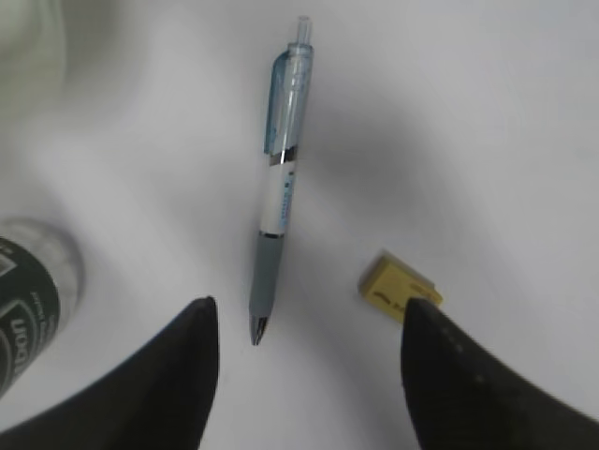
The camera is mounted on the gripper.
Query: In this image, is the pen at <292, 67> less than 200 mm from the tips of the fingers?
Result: Yes.
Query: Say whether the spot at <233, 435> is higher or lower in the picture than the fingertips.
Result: Lower.
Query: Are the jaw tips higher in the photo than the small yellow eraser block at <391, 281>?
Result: No.
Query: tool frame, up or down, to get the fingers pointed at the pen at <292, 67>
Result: Up.
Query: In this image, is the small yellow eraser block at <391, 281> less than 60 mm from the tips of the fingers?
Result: No.
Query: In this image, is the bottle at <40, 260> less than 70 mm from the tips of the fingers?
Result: No.
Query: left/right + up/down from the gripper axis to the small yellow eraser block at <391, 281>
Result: Right by 39 mm; down by 31 mm.
